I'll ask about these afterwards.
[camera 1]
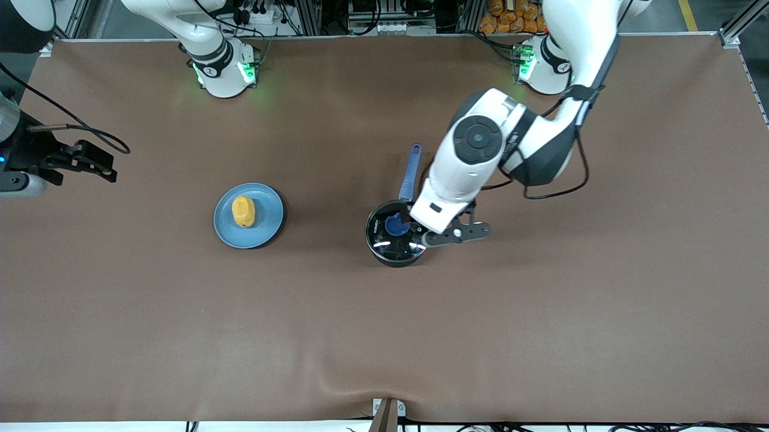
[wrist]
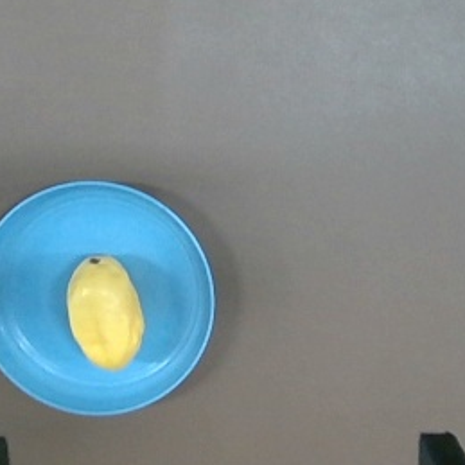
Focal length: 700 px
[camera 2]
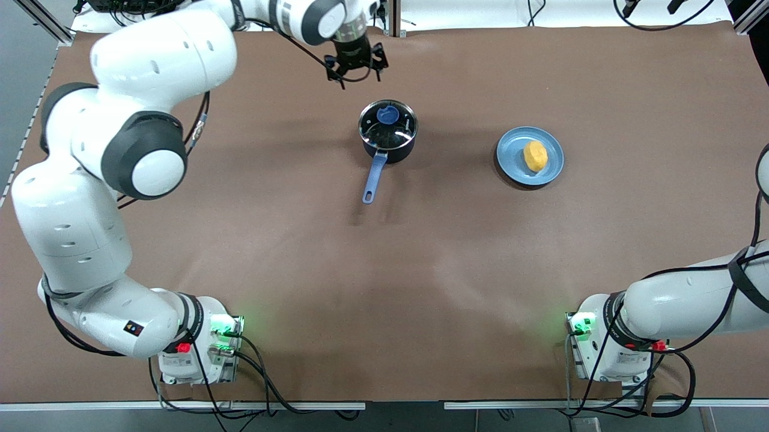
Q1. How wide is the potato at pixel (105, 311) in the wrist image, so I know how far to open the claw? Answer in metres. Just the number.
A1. 0.056

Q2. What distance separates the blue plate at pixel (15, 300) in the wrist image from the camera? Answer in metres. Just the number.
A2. 0.582

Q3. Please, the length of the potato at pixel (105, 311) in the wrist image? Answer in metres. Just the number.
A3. 0.091

